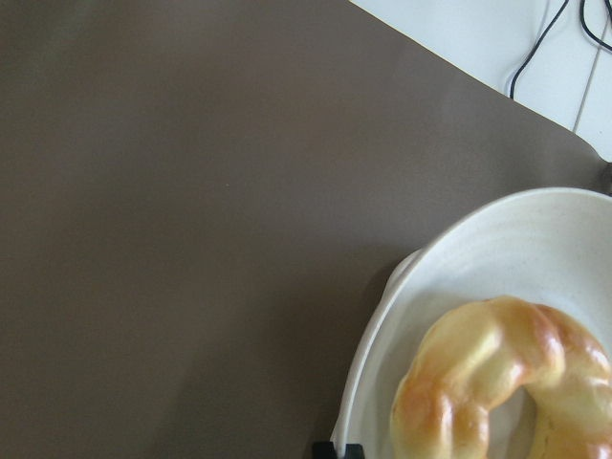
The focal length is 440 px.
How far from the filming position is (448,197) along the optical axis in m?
0.271

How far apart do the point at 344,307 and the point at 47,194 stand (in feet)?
0.524

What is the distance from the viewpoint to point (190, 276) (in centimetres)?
22.4

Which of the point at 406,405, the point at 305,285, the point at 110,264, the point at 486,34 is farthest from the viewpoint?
the point at 486,34

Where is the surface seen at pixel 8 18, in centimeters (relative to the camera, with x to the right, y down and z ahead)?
(-15.1, -10.8, 22.3)

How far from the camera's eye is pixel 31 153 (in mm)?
215

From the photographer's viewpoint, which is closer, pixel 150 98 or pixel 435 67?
pixel 150 98

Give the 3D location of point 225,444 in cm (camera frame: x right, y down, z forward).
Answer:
(-3.9, 10.3, 21.5)

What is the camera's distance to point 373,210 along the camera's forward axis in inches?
10.11

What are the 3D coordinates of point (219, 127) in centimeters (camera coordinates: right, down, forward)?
(-4.7, -5.7, 24.2)

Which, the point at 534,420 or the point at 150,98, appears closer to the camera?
the point at 534,420

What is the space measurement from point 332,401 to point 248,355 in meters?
0.051

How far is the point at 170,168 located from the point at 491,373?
177 millimetres

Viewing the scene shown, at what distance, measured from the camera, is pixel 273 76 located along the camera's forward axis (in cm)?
25.5

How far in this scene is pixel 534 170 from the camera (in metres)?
0.291

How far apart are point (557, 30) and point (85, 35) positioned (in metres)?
0.338

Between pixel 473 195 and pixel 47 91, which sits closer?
pixel 47 91

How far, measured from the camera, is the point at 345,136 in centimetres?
26.0

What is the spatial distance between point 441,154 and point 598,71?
7.25 inches

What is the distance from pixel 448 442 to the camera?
0.529ft

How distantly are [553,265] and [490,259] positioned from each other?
0.036 meters

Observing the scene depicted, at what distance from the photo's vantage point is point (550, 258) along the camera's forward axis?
0.687 feet

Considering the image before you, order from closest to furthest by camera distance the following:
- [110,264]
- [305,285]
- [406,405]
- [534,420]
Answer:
[406,405], [534,420], [110,264], [305,285]
